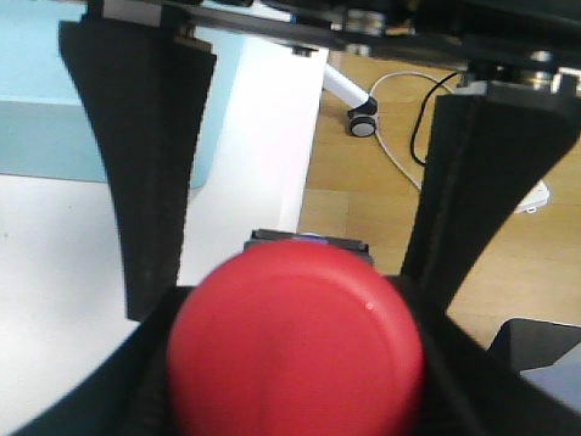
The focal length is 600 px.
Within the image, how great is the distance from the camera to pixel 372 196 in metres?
1.261

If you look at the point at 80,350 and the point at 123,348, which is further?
the point at 80,350

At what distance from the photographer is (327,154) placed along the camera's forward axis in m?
1.328

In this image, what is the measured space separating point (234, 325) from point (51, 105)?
283 millimetres

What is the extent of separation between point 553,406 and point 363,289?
2.9 centimetres

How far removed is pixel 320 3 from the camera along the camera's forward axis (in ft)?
0.410

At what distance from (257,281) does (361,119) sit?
1.182 m

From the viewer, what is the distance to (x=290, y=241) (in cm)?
9.7

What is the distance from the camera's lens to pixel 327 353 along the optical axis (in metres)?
0.087

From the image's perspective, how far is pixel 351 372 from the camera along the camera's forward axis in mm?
87

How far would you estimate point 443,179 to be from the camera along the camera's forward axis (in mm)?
137

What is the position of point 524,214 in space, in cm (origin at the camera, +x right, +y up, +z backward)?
(46.4, 0.7, -118.5)

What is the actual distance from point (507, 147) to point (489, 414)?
0.069m

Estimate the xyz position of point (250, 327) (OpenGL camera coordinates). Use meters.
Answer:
(-0.006, -0.016, -0.088)

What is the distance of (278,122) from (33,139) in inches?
6.42

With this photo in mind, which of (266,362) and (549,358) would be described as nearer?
(266,362)

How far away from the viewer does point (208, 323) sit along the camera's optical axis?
0.089 metres

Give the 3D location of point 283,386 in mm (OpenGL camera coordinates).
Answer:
(-1, -24, -87)

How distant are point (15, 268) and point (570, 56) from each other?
1.206 feet

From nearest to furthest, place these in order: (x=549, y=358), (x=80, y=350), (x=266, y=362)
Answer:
(x=266, y=362)
(x=80, y=350)
(x=549, y=358)

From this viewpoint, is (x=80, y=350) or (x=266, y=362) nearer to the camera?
(x=266, y=362)

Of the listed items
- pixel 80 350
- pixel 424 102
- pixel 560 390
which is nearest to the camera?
pixel 80 350

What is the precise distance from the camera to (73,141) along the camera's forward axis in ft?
1.211
